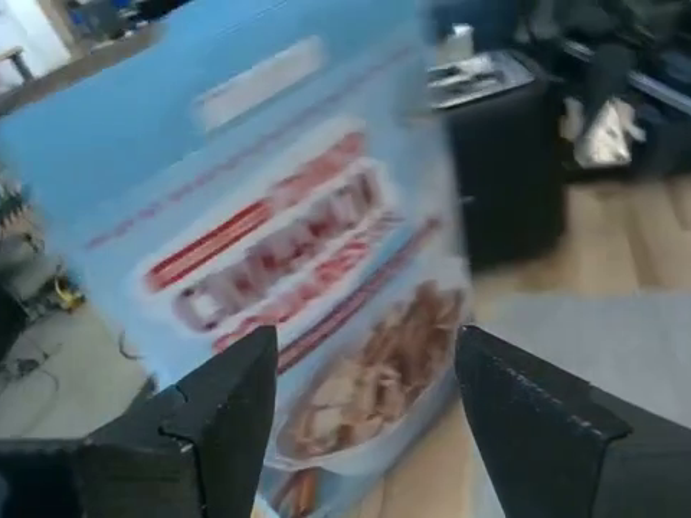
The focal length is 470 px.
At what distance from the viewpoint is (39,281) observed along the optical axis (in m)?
2.527

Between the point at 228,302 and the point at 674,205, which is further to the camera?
the point at 674,205

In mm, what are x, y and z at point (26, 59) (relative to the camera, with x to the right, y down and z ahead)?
(-2314, -1448, 3265)

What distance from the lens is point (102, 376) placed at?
1.799 metres

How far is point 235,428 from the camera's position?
0.236 feet

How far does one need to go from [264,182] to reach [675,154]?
33.7 centimetres

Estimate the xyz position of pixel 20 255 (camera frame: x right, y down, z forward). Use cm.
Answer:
(-206.1, -2.3, 284.8)

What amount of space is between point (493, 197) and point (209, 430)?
40.3 centimetres

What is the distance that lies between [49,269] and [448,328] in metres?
2.886

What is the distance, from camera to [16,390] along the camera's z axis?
1.881m

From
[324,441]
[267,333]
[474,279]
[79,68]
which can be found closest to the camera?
[267,333]

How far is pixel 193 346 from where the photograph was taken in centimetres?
19.7

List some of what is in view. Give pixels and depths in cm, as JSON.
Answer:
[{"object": "cereal box", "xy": [279, 274], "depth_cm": 21.3}]

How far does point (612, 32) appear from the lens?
36.8cm

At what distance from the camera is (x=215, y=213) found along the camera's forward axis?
0.182 meters

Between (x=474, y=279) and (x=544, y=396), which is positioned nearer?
(x=544, y=396)

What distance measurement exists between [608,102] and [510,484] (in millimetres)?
374

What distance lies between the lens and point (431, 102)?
0.248 m
